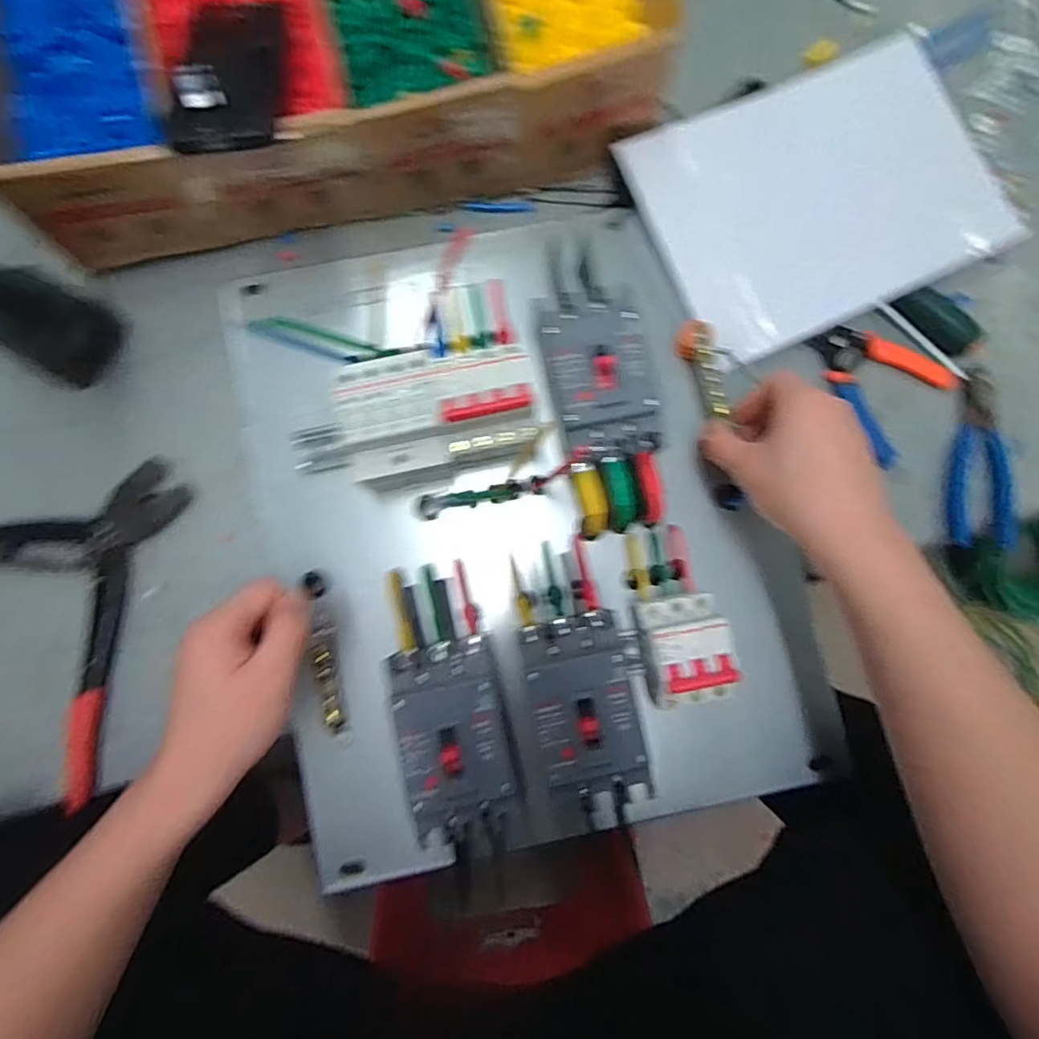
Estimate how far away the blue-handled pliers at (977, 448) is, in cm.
49.3
